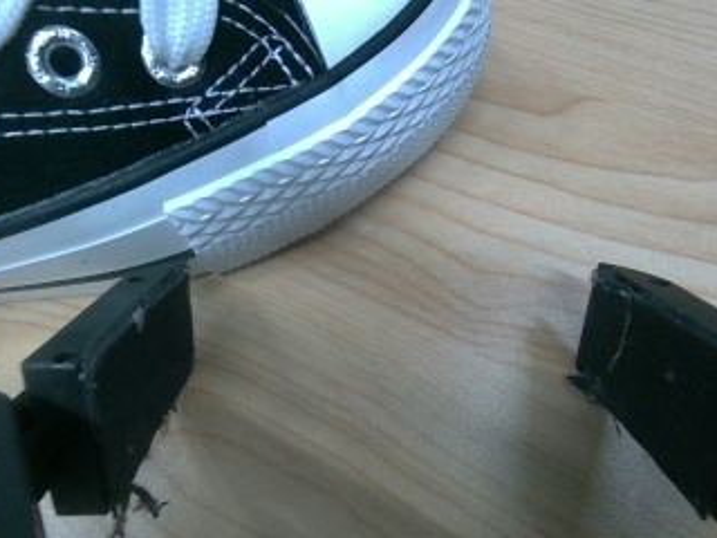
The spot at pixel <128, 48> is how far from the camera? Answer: 7.4 centimetres.
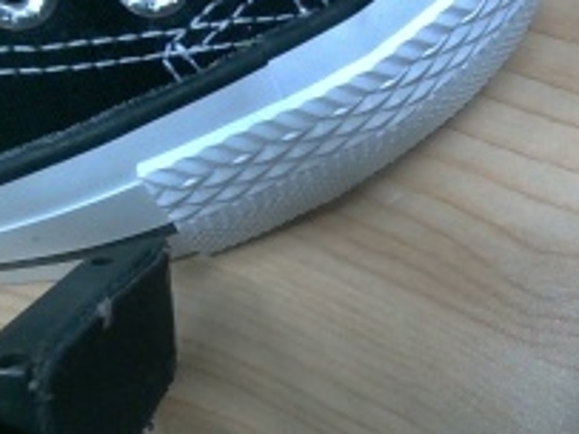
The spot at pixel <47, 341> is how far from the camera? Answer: 6.3 centimetres.
